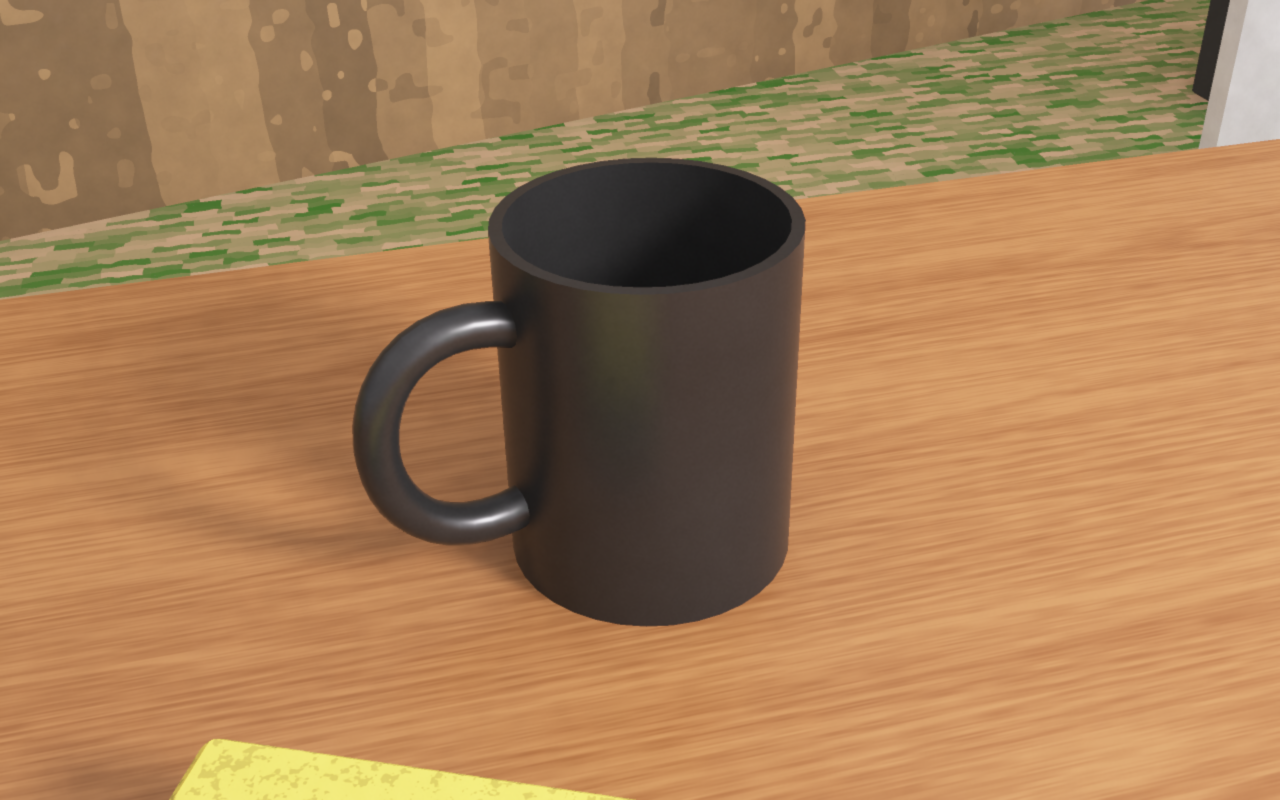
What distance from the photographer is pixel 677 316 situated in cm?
28.0

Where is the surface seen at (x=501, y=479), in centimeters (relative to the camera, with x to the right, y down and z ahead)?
(-3.7, 2.1, 37.3)

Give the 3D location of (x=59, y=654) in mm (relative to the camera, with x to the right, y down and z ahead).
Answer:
(-132, 58, 318)

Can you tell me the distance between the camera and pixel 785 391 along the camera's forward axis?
0.31 meters

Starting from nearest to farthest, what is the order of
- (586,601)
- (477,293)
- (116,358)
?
(586,601) → (116,358) → (477,293)

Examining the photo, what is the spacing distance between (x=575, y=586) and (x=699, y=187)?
99mm

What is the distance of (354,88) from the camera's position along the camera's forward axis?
250.2 centimetres

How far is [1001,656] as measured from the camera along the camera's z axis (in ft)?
1.03

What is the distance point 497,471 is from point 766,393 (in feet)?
0.33

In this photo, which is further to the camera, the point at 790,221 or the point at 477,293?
the point at 477,293

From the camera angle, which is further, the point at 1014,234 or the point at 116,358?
the point at 1014,234

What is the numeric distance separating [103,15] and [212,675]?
7.164 feet

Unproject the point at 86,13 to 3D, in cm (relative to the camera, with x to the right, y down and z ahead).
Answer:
(-88.2, -61.6, 222.8)

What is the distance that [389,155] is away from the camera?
2596mm

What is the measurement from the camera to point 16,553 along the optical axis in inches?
13.75

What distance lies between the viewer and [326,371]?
421 millimetres

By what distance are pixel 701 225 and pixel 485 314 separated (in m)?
0.07

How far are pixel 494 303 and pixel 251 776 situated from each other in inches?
4.21

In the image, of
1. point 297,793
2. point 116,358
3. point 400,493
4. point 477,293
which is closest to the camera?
point 297,793

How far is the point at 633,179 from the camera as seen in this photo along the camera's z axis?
33.4 centimetres

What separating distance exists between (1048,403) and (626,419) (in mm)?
161

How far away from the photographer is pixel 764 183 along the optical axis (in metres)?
0.32
